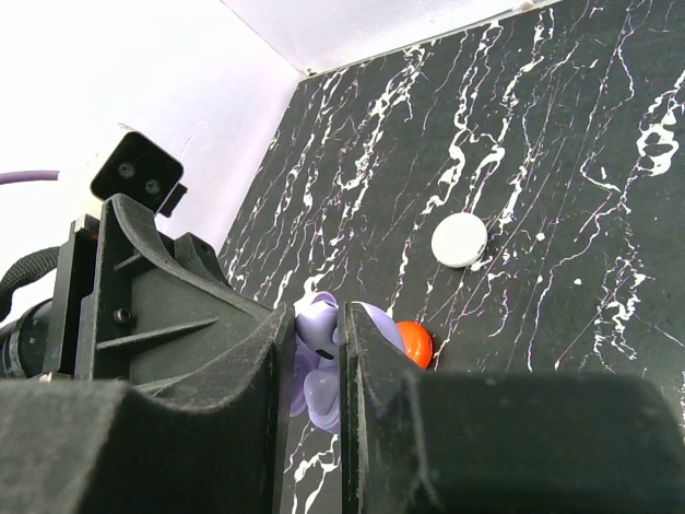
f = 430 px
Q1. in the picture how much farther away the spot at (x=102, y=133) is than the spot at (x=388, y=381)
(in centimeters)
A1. 52.3 cm.

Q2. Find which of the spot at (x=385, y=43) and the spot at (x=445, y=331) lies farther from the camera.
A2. The spot at (x=385, y=43).

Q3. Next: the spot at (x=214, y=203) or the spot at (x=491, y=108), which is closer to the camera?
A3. The spot at (x=491, y=108).

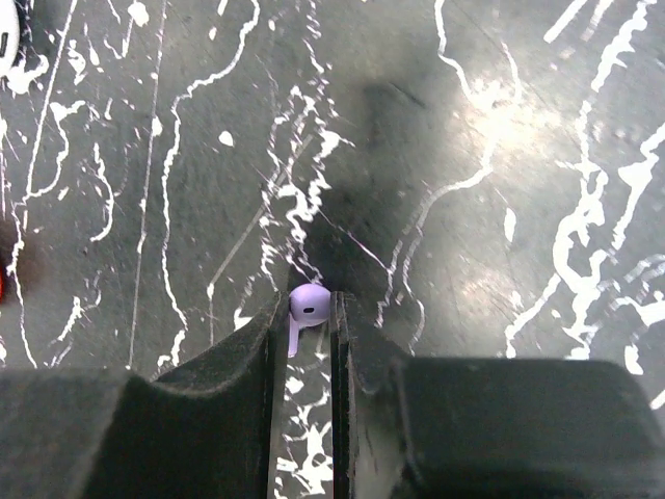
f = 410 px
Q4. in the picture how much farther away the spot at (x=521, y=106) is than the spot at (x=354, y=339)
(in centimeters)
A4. 3.1 cm.

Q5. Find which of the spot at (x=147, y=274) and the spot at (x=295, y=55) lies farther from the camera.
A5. The spot at (x=147, y=274).

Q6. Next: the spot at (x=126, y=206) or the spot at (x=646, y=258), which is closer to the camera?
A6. The spot at (x=646, y=258).

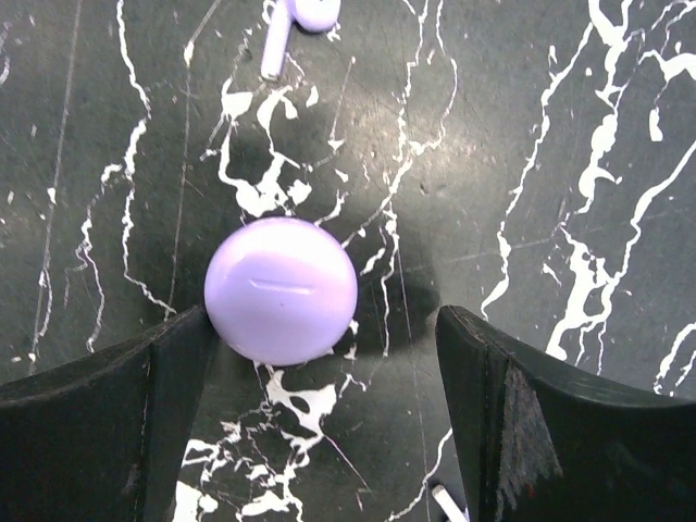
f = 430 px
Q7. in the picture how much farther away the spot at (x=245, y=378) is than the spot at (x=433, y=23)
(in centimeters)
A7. 2.6 cm.

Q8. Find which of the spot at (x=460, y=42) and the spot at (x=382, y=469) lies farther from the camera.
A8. The spot at (x=382, y=469).

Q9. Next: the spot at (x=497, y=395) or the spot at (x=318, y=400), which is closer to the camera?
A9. The spot at (x=497, y=395).

